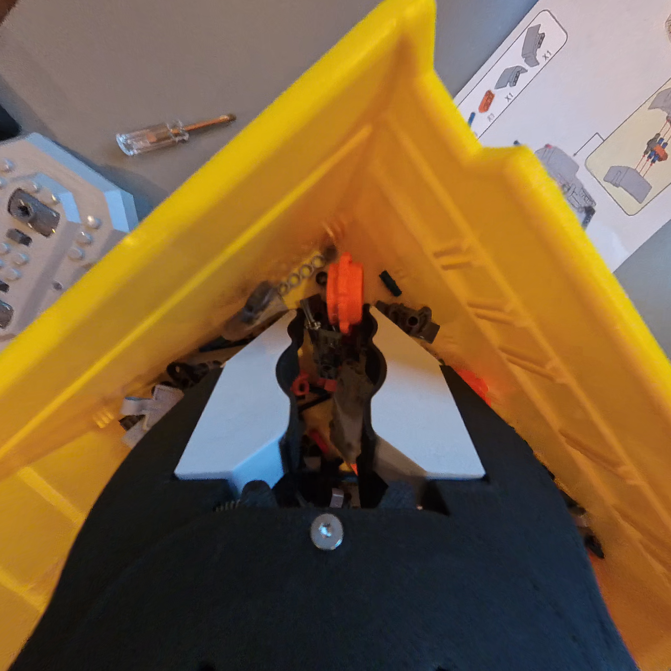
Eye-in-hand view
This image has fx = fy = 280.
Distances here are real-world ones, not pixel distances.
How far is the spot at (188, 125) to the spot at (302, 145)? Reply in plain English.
The 3D distance between the spot at (188, 125) and the spot at (302, 145) comes to 4.7 inches.

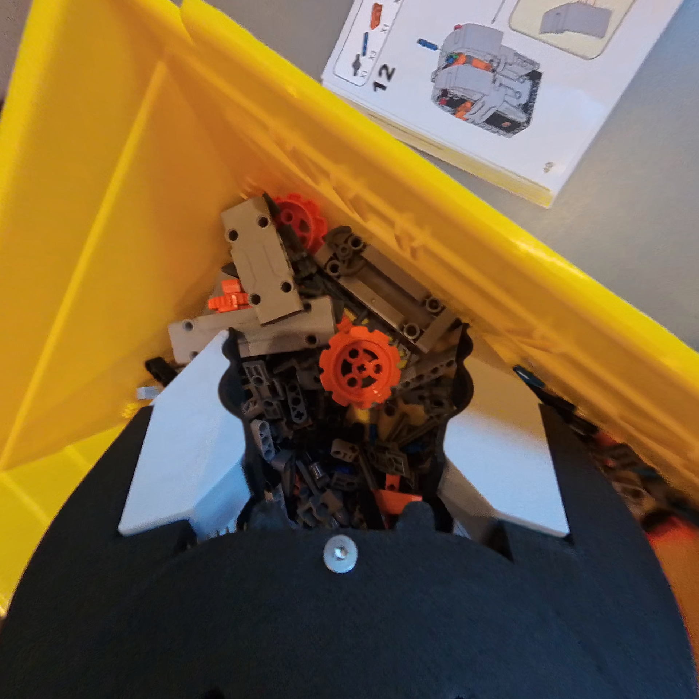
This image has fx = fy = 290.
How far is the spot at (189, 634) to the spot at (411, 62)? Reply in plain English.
The 3D distance between the spot at (189, 634) and the spot at (411, 62) comes to 8.1 inches.

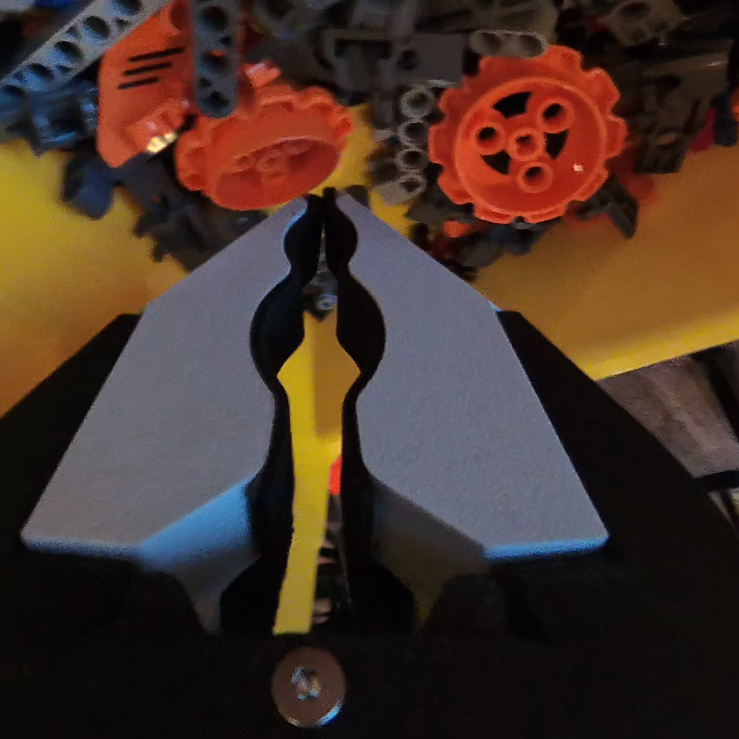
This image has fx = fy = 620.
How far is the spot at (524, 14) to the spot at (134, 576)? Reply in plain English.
The 3D distance between the spot at (524, 14) and the spot at (134, 576) comes to 4.3 inches.

